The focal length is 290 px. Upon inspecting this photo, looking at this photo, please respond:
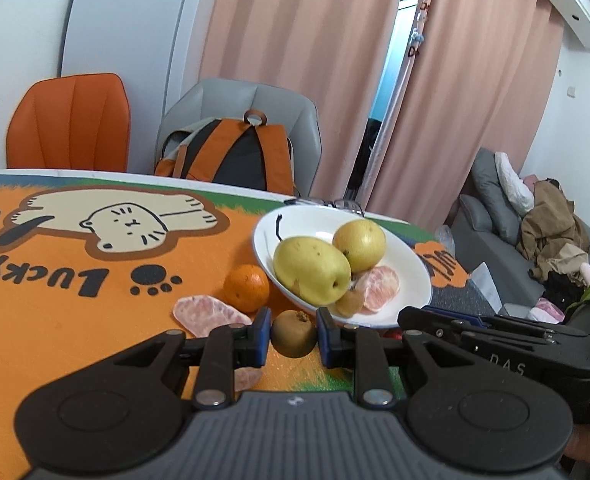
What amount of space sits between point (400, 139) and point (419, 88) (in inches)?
13.09

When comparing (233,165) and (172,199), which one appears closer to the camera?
(172,199)

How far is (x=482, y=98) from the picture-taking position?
141.2cm

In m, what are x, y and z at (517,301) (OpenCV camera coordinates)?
(1.230, 0.330, 1.190)

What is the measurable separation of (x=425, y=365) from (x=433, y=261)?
0.404 metres

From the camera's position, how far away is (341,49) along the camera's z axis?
121.4 cm

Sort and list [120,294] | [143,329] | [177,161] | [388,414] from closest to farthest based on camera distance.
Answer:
[388,414] → [143,329] → [120,294] → [177,161]

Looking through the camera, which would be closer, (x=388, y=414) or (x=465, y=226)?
(x=388, y=414)

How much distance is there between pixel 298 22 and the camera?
1.115 meters

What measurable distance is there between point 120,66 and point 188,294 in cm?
97.7

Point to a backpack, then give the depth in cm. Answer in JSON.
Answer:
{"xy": [236, 151], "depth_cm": 67.3}

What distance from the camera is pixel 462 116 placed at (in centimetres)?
146.8

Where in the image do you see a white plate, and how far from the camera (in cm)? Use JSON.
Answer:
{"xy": [412, 266], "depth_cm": 32.8}

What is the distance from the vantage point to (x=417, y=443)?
0.043m

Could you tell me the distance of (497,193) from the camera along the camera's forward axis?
1.630 metres

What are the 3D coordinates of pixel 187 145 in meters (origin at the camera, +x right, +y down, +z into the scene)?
(-0.278, -0.244, 0.671)

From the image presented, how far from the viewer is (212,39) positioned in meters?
1.111

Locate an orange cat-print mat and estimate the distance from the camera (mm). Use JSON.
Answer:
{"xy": [87, 259], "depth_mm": 245}

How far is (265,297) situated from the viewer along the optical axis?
23.8cm

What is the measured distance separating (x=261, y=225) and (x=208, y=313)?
0.121 m

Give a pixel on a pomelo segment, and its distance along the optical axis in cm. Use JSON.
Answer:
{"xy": [207, 316], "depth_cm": 21.7}

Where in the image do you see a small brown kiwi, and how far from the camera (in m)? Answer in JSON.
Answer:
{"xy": [349, 303], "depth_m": 0.259}
